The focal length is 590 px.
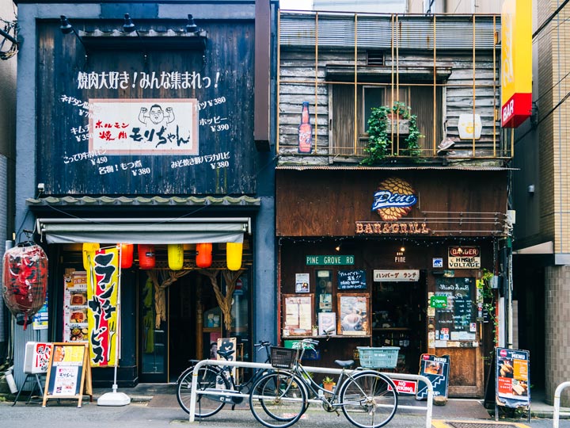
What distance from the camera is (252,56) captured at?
12734 millimetres

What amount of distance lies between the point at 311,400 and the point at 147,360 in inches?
193

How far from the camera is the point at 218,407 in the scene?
1057 cm

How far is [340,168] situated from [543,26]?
557cm

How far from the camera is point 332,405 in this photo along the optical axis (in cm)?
993

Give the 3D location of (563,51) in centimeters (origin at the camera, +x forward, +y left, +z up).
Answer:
(1256, -591, 344)

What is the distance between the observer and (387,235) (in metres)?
12.6

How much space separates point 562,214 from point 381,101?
451 centimetres

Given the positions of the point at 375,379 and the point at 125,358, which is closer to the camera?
the point at 375,379

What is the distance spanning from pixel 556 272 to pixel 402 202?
3.46 m

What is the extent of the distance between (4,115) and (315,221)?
7438 millimetres

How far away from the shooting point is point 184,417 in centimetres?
1057

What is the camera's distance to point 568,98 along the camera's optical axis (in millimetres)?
12547

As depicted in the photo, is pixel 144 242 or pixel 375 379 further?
pixel 144 242

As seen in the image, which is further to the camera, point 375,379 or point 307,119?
point 307,119

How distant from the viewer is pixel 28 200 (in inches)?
476

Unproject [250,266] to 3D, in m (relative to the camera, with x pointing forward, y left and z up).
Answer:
(13.23, 0.77, -1.18)

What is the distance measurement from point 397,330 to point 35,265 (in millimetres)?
8120

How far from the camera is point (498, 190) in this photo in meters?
12.8

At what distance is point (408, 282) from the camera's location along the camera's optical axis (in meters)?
14.1

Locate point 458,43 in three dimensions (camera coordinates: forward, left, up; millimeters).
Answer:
(13102, -3850, 3780)
